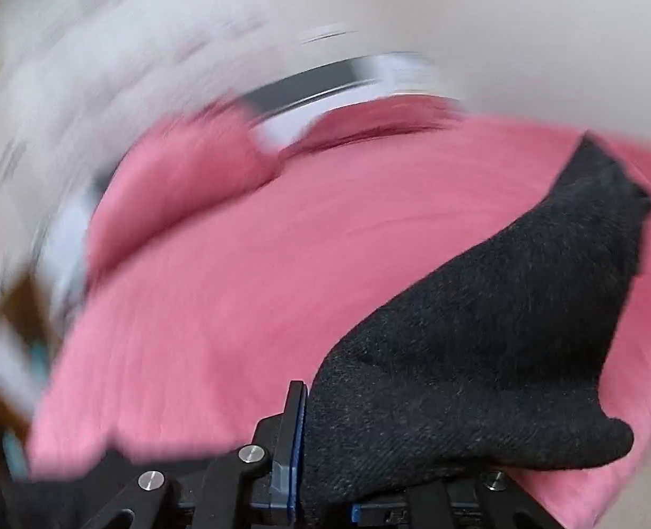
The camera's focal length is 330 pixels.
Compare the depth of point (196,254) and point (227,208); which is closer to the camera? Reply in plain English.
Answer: Point (196,254) is closer to the camera.
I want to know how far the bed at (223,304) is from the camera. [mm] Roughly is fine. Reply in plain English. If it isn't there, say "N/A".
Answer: Close to 548mm.
